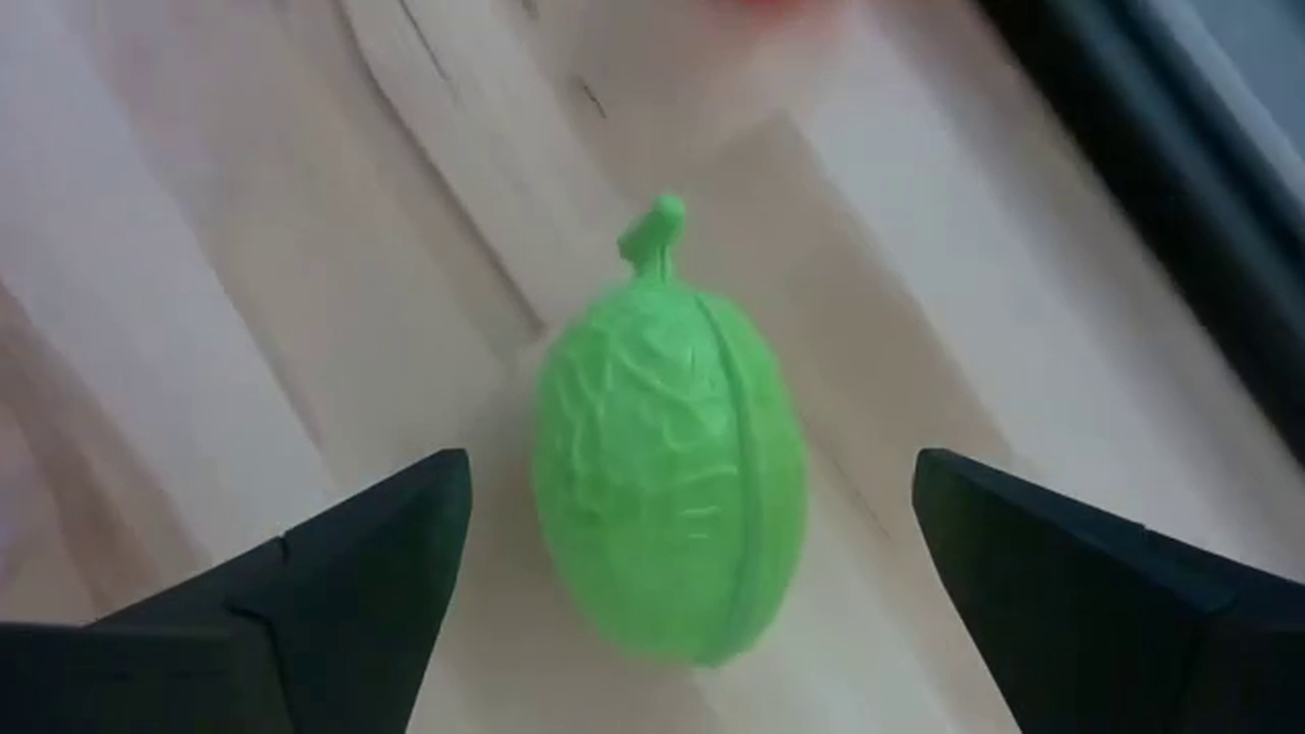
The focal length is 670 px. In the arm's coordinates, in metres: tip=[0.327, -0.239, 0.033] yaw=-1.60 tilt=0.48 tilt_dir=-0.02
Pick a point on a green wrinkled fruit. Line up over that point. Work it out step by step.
Green wrinkled fruit: pixel (667, 441)
Going straight down, the gripper lands at: (715, 478)
Offset right in the picture ~ -0.008 m
Offset up in the picture ~ 0.006 m
Picture right, in the arm's axes = (cos(yaw), sin(yaw)) = (cos(-1.60), sin(-1.60)) = (-0.029, -1.000)
Picture up, in the arm's axes = (-sin(yaw), cos(yaw)) = (1.000, -0.029)
Move = offset right * picture right + offset up * picture up = -0.008 * (-0.029, -1.000) + 0.006 * (1.000, -0.029) = (0.006, 0.008) m
New position = tip + move = (0.327, -0.239) + (0.006, 0.008) = (0.333, -0.231) m
Distance to move = sqrt(0.006**2 + 0.008**2) = 0.010 m
Lined up before moving (within 0.02 m)? 0.010 < 0.02, so yes
